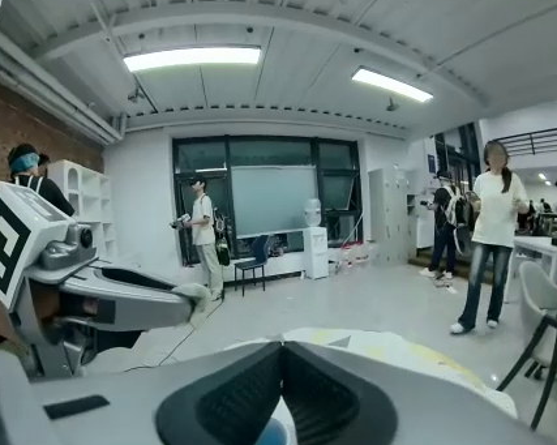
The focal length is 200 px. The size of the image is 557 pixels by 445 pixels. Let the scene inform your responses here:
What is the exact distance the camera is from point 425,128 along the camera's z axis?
332.7 cm

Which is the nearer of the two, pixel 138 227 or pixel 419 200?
pixel 138 227

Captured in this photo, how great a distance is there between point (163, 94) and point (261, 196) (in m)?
2.214

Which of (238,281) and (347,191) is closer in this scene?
(238,281)

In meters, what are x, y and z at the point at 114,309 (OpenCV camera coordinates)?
(-0.120, 0.059, 0.109)

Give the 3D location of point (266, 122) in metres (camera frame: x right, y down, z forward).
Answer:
(-0.197, -1.665, 3.127)

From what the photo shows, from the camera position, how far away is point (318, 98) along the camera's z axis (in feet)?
9.401

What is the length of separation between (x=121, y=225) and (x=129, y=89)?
1963mm

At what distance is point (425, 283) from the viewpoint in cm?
232.7

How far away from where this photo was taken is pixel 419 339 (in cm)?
125.0

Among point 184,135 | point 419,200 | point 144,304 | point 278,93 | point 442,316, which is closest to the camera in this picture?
point 144,304

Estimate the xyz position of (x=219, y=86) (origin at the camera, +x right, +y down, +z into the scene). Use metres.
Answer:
(-0.793, -1.856, 2.403)

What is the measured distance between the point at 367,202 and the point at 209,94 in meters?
3.344

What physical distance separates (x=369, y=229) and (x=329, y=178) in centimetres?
130.6

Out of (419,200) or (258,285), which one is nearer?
(258,285)

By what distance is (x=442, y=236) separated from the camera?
7.814 ft

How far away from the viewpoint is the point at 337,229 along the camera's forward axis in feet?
13.295

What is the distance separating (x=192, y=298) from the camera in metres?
0.164

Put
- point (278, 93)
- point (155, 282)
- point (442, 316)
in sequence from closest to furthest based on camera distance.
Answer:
point (155, 282) < point (442, 316) < point (278, 93)

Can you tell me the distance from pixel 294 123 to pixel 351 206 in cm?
205.0

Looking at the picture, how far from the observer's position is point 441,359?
28.9cm

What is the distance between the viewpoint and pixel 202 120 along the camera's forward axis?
2.900 meters

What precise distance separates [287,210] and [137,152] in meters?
2.767
